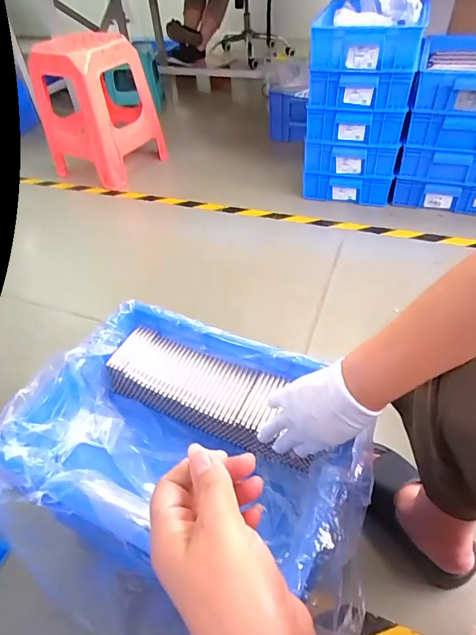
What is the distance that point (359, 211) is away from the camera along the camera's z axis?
4.476 feet

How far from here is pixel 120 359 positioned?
2.118 ft

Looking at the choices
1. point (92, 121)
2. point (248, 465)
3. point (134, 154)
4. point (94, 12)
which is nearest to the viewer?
point (248, 465)

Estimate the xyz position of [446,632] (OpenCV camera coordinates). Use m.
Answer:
(0.305, 0.460, 0.603)

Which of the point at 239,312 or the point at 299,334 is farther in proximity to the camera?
the point at 239,312

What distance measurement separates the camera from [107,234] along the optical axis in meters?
1.554

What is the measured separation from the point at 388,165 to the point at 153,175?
859 millimetres

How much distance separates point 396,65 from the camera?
1086mm

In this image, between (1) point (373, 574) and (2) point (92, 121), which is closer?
(1) point (373, 574)

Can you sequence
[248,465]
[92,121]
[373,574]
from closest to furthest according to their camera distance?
[248,465] → [373,574] → [92,121]

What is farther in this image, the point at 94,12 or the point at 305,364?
the point at 94,12

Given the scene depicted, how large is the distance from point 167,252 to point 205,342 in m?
0.894

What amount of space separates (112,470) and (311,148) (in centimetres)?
108.7

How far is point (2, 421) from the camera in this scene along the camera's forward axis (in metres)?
0.508

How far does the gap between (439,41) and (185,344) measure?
1.268 m

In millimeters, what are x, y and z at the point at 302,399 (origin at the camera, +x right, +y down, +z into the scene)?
(74, 94, 470)

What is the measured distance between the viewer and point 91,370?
0.626m

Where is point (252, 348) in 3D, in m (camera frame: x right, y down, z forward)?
(0.021, 0.046, 0.611)

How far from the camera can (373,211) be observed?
4.447 ft

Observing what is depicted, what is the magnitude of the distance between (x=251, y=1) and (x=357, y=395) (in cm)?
236.7

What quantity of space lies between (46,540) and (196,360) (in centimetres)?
30.1

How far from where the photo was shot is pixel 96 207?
5.016ft

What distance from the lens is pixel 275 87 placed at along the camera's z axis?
1601mm
